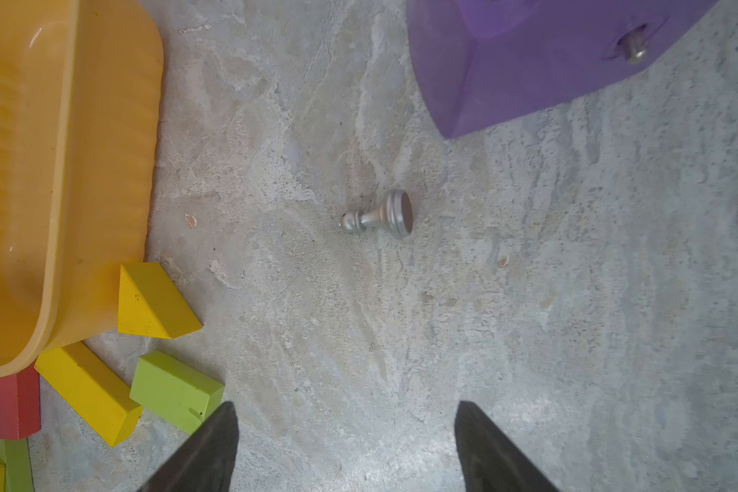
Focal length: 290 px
Input: The yellow building block at column 155, row 312: how far in front of the fingers, along the direction the hand points? Roughly is fine. Don't use digits.
Output: eighty-two millimetres
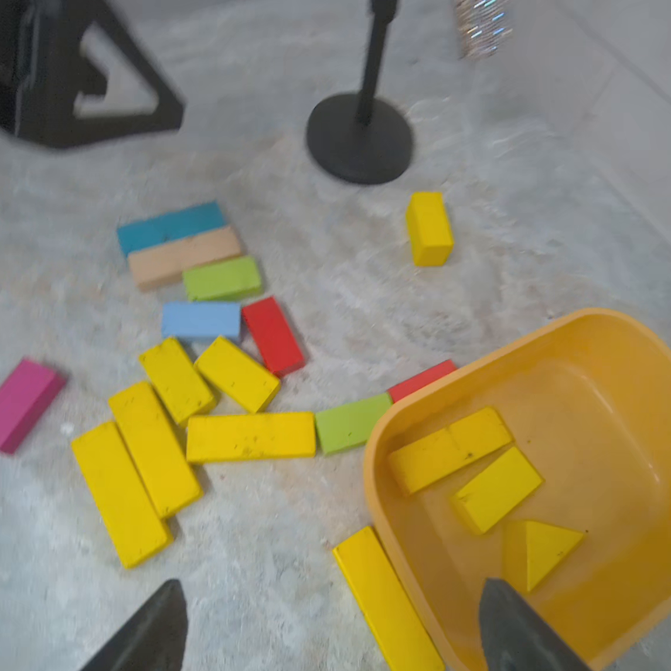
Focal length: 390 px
Input: The yellow bar at column 170, row 482: how far in front of the fingers, along the direction the hand points? Roughly is fine. Don't use digits.
Output: one hundred forty-seven millimetres
